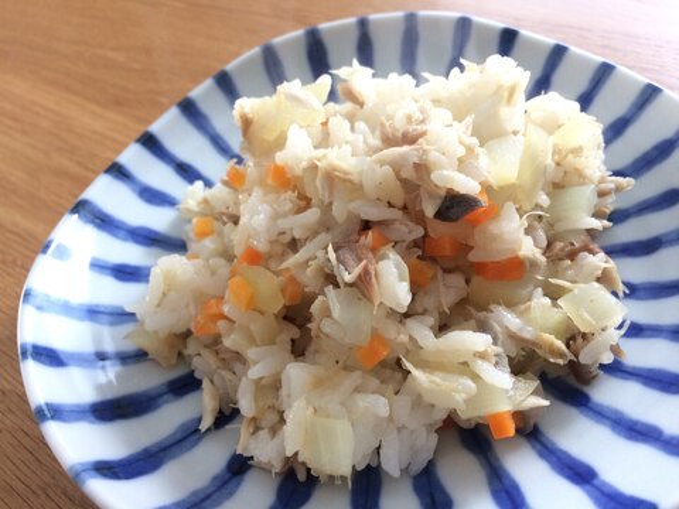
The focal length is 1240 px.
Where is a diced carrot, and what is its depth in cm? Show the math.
Location: (501, 269)
Edges: (474, 270), (525, 269)
Apparent size = sqrt((525 - 474)**2 + (270 - 269)**2) = 51 px
Actual size ~ 1.3 cm
Depth = focal length * actual size / apparent size = 1240 * 1.3 / 51 = 31.6 cm
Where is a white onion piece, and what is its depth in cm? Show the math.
Location: (592, 307)
Edges: (562, 297), (623, 317)
Apparent size = sqrt((623 - 562)**2 + (317 - 297)**2) = 64 px
Actual size ~ 1.6 cm
Depth = focal length * actual size / apparent size = 1240 * 1.6 / 64 = 31.0 cm
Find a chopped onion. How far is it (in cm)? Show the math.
Location: (532, 166)
Edges: (525, 209), (539, 127)
Apparent size = sqrt((539 - 525)**2 + (209 - 127)**2) = 83 px
Actual size ~ 2.1 cm
Depth = focal length * actual size / apparent size = 1240 * 2.1 / 83 = 31.4 cm
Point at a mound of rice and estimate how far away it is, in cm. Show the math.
Location: (392, 267)
Edges: (167, 365), (621, 178)
Apparent size = sqrt((621 - 167)**2 + (365 - 178)**2) = 491 px
Actual size ~ 12.3 cm
Depth = focal length * actual size / apparent size = 1240 * 12.3 / 491 = 31.1 cm
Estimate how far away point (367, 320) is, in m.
0.298
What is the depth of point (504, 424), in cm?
29.2
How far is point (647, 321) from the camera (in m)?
0.317
